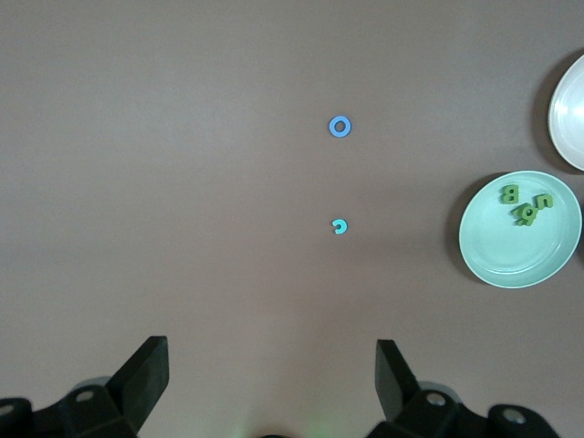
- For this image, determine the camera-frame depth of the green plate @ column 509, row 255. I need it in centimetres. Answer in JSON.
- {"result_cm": 60.1}
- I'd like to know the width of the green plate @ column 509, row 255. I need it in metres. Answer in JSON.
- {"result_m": 0.197}
